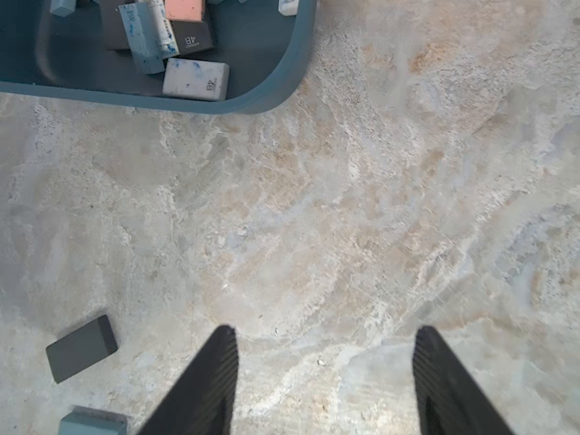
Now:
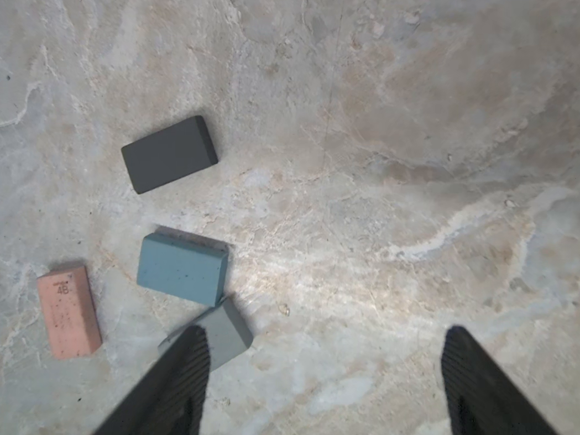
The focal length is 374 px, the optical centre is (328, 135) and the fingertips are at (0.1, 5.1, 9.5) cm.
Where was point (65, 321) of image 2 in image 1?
out of view
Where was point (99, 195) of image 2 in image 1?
[32, 385]
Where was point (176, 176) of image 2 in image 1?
[87, 364]
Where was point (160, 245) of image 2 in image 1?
[73, 425]
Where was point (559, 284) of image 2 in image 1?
[363, 425]
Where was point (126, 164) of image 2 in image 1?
[49, 360]
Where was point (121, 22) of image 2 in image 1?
[50, 249]
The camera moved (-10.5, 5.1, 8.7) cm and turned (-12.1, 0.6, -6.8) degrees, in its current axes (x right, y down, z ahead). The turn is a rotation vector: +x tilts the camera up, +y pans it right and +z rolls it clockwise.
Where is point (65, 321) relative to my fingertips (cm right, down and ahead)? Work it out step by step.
Match in image 1: out of view, so can't triangulate
Depth by eye ≈ 20.2 cm
Right of the camera ≈ -14.2 cm
Down from the camera ≈ 9.4 cm
From the fingertips = (right, down, depth) - fingertips = (-14.2, 9.4, 20.2) - (0.1, 5.1, 9.5) = (-14.3, 4.3, 10.7) cm
Between the fingers? no
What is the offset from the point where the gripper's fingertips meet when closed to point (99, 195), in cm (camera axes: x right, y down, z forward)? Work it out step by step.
Match in image 1: (32, 385)
Lens distortion: small
Without the rotation = (32, 385) rotated by (12.1, -0.6, 6.8) degrees = (34, 253)
Disparity in x = 34 - 99 = -65 px
Pixels from centre = 34 - 328 = -294 px
Depth = (focal length · move right - pixels from centre · move ahead) / disparity = (374 · (-10.5) - (-294) · 8.7) / (-65) = (-3927 - (-2557.8)) / (-65) = -1369.2 / (-65) = 21.1 cm
Right of the camera ≈ -12.9 cm
Down from the camera ≈ 3.2 cm
From the fingertips = (right, down, depth) - fingertips = (-12.9, 3.2, 21.1) - (0.1, 5.1, 9.5) = (-13.0, -1.9, 11.6) cm
Between the fingers? no
